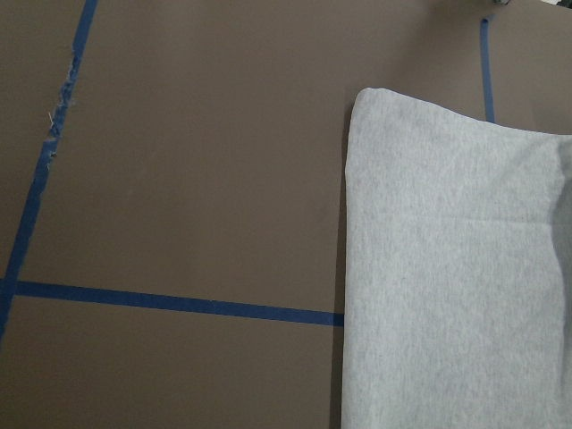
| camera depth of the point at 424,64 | 16.9 inches. |
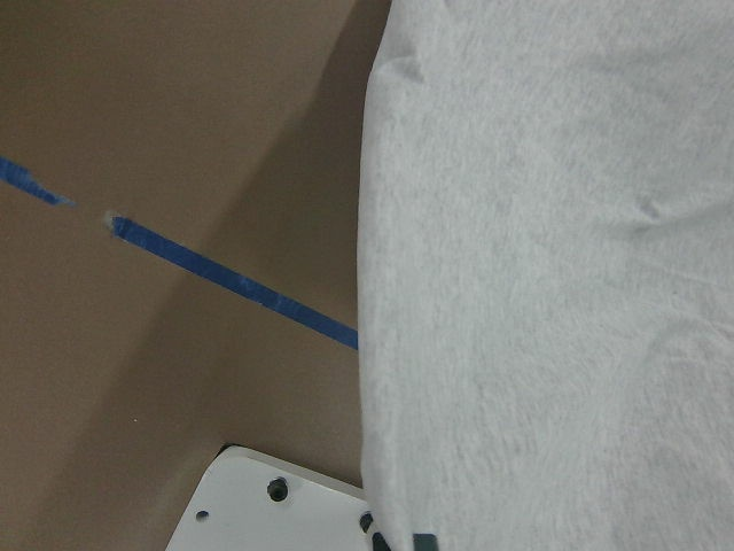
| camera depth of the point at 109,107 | 10.3 inches. |
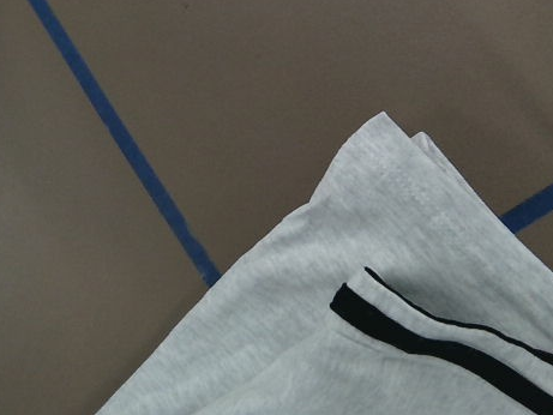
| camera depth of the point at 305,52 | 10.8 inches. |
